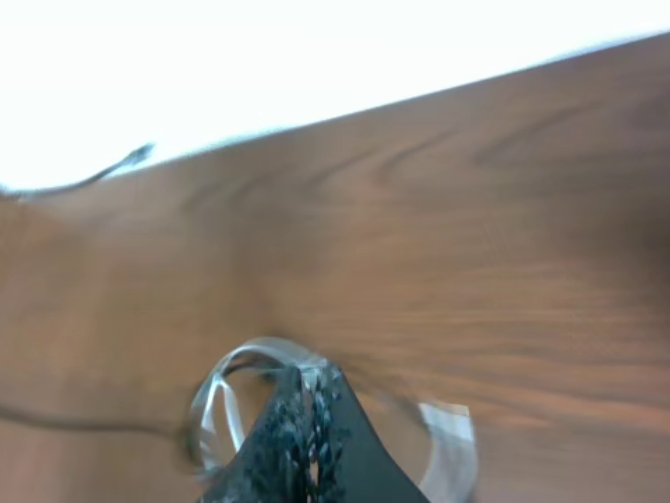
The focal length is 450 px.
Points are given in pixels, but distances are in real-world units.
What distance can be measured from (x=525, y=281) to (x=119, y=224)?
593 mm

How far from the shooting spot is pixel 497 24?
450 mm

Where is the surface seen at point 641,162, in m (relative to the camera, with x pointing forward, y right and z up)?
(0.393, 0.252, 0.073)

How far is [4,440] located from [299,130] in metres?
0.594

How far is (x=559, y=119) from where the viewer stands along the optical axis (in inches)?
17.46

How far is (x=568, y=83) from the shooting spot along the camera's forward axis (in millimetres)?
456

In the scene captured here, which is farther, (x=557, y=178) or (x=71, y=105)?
(x=71, y=105)

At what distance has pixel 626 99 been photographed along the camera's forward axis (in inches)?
16.65

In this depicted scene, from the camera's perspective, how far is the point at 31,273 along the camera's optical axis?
0.759 meters

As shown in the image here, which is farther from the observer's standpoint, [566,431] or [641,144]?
[641,144]

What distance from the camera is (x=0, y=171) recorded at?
829mm

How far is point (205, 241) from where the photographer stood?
1.936ft

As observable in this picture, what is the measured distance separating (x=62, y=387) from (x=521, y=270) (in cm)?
59.1

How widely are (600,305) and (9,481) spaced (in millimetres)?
707

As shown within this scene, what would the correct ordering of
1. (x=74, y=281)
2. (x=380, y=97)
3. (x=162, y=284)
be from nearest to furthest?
(x=380, y=97), (x=162, y=284), (x=74, y=281)

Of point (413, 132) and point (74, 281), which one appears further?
point (74, 281)

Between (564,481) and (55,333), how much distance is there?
0.666m

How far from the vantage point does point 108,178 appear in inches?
30.59

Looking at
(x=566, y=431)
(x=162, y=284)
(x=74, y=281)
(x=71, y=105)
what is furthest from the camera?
(x=74, y=281)

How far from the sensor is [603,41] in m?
0.450

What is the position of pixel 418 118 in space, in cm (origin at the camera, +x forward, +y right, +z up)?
(52.1, 9.3, 15.1)

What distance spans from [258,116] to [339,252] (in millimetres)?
247

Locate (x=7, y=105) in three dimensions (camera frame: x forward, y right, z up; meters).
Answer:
(0.658, -0.508, 0.227)
